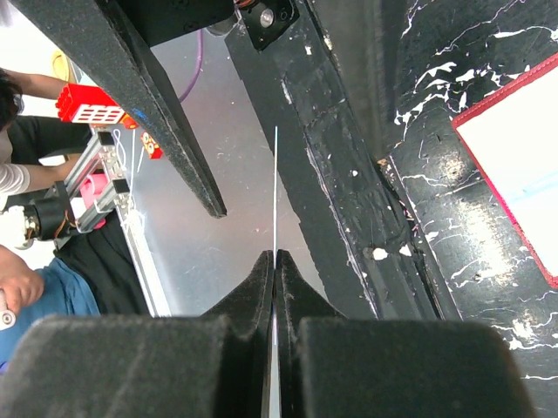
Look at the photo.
Question: The spot at column 51, row 224 closer than 30 cm to the lens?
Answer: nope

Question: ok so the spot at column 247, row 349 and the spot at column 55, row 302, which one is further away from the camera in this shot
Answer: spot at column 55, row 302

Question: Where along the depth axis is the spot at column 468, row 256, counting from the camera, in centimetres? Number only.
Answer: 30.8

Question: Is the distance from the camera to the spot at column 97, row 132 greater than the distance to the spot at column 208, row 239?
Answer: yep

Question: How far off is the spot at column 151, row 294 from the spot at column 247, row 349, in centimetres? Number only.
Answer: 72.9

Question: Is the camera more than 140 cm away from the spot at column 151, row 294?
Answer: nope

